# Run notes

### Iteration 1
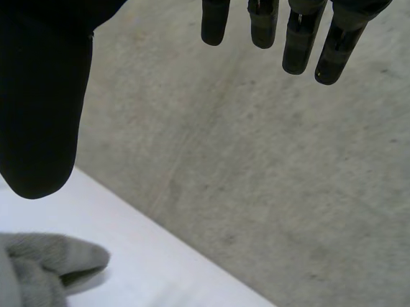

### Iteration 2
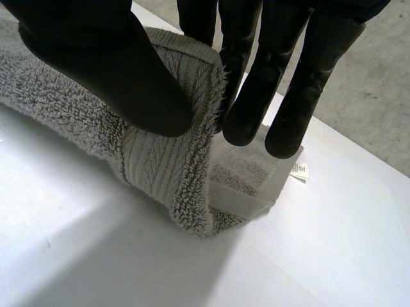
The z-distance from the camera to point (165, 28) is 708 millimetres.

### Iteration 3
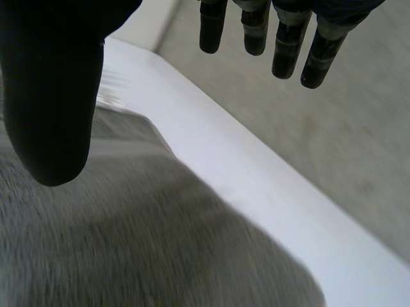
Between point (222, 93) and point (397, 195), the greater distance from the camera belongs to point (222, 93).
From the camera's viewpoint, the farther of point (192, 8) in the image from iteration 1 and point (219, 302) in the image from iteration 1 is point (192, 8) in the image from iteration 1.
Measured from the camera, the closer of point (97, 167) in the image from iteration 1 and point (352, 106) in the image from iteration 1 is point (352, 106) in the image from iteration 1.
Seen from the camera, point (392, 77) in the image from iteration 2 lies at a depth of 559 millimetres.
